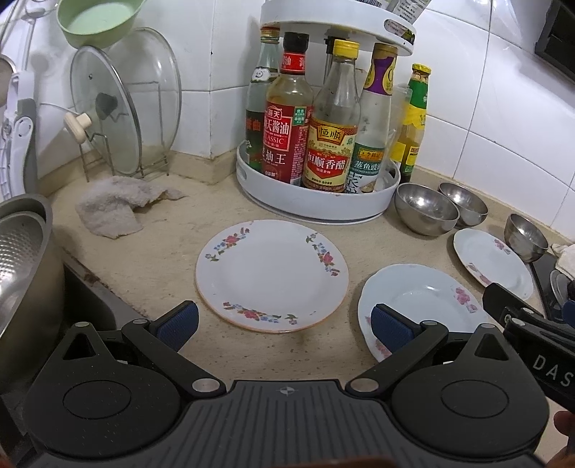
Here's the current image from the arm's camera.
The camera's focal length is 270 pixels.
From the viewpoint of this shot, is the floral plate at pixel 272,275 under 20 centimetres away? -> No.
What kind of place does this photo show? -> A kitchen countertop.
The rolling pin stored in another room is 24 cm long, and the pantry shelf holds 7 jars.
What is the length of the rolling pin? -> The rolling pin is 24 cm long.
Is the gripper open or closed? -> The gripper is open.
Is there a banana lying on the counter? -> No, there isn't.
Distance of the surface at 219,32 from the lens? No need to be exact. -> 33 centimetres.
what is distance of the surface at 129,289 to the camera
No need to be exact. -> 27 centimetres.
